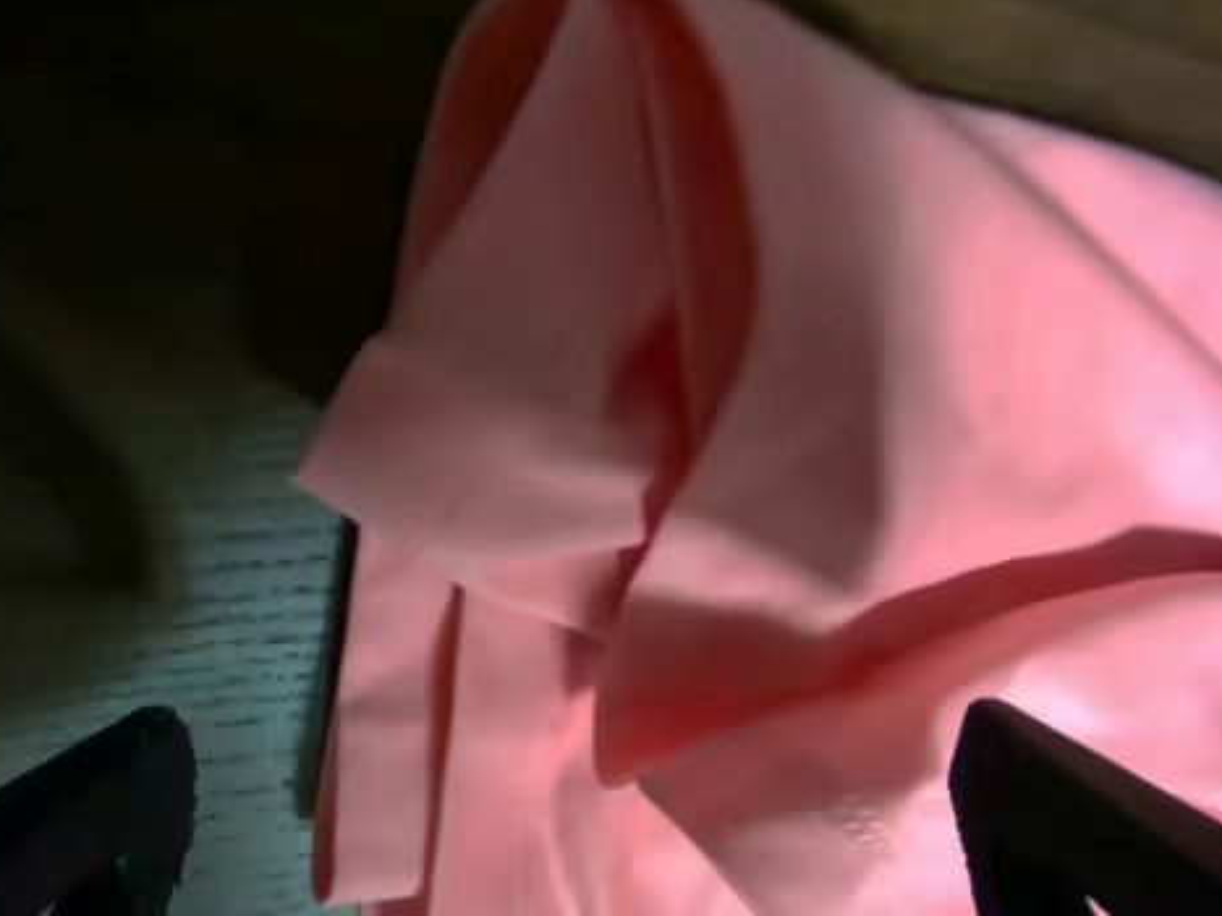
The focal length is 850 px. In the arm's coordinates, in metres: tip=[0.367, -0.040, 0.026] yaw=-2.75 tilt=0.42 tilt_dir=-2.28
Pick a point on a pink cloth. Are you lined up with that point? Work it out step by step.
Pink cloth: pixel (854, 427)
Where the gripper would land: (485, 646)
Gap right in the image ≈ 0.038 m
Gap up in the image ≈ 0.034 m
Image right, in the arm's axes = (cos(yaw), sin(yaw)) = (cos(-2.75), sin(-2.75)) = (-0.924, -0.382)
Image up, in the arm's axes = (-sin(yaw), cos(yaw)) = (0.382, -0.924)
Move = gap right × image right + gap up × image up = 0.038 × (-0.924, -0.382) + 0.034 × (0.382, -0.924) = (-0.022, -0.046) m
Goal = tip + move = (0.367, -0.040) + (-0.022, -0.046) = (0.345, -0.086) m
Distance to move = √((-0.022)² + (-0.046)²) = 0.051 m
Lined up (within 0.02 m)? 0.051 ≥ 0.02, so no
